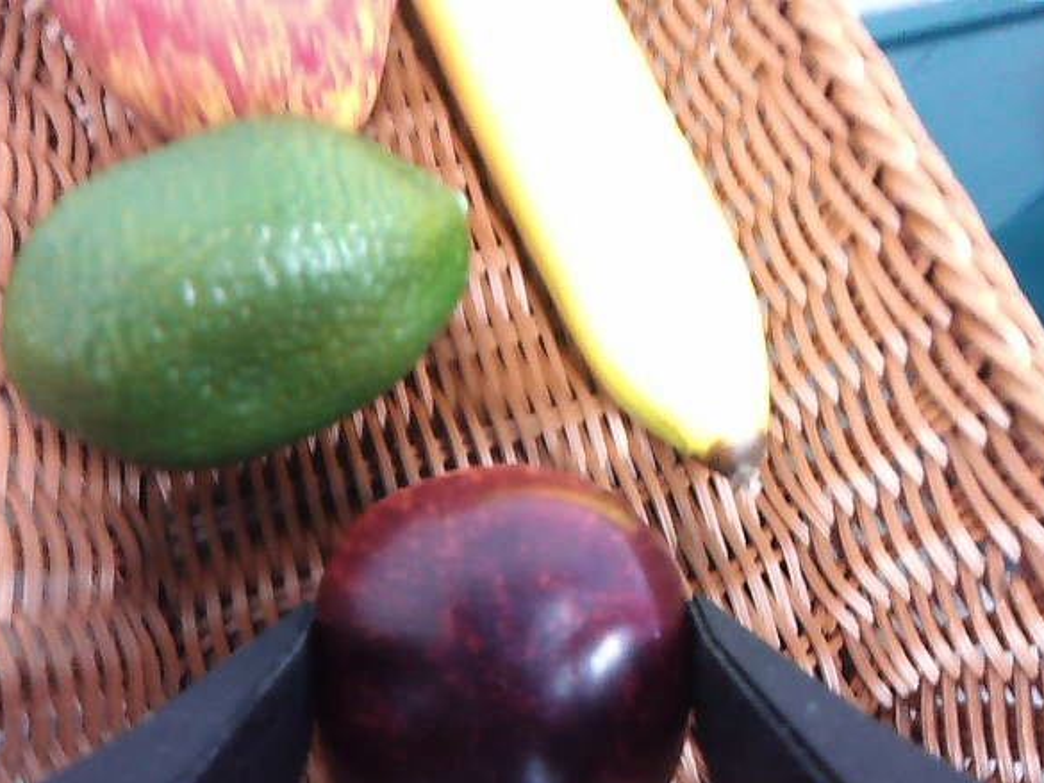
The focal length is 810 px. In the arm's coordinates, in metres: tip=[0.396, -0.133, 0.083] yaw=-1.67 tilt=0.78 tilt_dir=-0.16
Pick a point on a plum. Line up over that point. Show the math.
Plum: at (502, 659)
Spot straight below the gripper: (512, 623)
Error right in the image ≈ -0.003 m
Error up in the image ≈ -0.008 m
Image right, in the arm's axes = (cos(yaw), sin(yaw)) = (cos(-1.67), sin(-1.67)) = (-0.099, -0.995)
Image up, in the arm's axes = (-sin(yaw), cos(yaw)) = (0.995, -0.099)
Move = error right × image right + error up × image up = -0.003 × (-0.099, -0.995) + (-0.008) × (0.995, -0.099) = (-0.008, 0.004) m
Goal = tip + move = (0.396, -0.133) + (-0.008, 0.004) = (0.388, -0.129) m
Length of the move = √((-0.008)² + 0.004²) = 0.009 m
Already lined up (within 0.02 m)? 0.009 < 0.02, so yes
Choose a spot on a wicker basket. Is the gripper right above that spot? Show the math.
Wicker basket: at (923, 445)
Spot straight below the gripper: (512, 623)
Error right in the image ≈ 0.077 m
Error up in the image ≈ 0.035 m
Image right, in the arm's axes = (cos(yaw), sin(yaw)) = (cos(-1.67), sin(-1.67)) = (-0.099, -0.995)
Image up, in the arm's axes = (-sin(yaw), cos(yaw)) = (0.995, -0.099)
Move = error right × image right + error up × image up = 0.077 × (-0.099, -0.995) + 0.035 × (0.995, -0.099) = (0.027, -0.080) m
Goal = tip + move = (0.396, -0.133) + (0.027, -0.080) = (0.423, -0.213) m
Length of the move = √(0.027² + (-0.080)²) = 0.084 m
Lined up (within 0.02 m)? 0.084 ≥ 0.02, so no
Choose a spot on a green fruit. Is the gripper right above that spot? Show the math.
Green fruit: at (234, 288)
Spot straight below the gripper: (512, 623)
Error right in the image ≈ -0.046 m
Error up in the image ≈ 0.053 m
Image right, in the arm's axes = (cos(yaw), sin(yaw)) = (cos(-1.67), sin(-1.67)) = (-0.099, -0.995)
Image up, in the arm's axes = (-sin(yaw), cos(yaw)) = (0.995, -0.099)
Move = error right × image right + error up × image up = -0.046 × (-0.099, -0.995) + 0.053 × (0.995, -0.099) = (0.057, 0.041) m
Goal = tip + move = (0.396, -0.133) + (0.057, 0.041) = (0.453, -0.092) m
Length of the move = √(0.057² + 0.041²) = 0.070 m
Lined up (within 0.02 m)? 0.070 ≥ 0.02, so no
